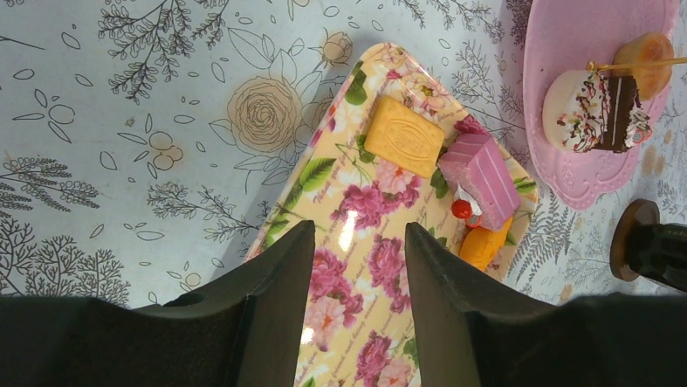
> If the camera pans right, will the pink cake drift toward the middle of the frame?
yes
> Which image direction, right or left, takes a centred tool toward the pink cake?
right
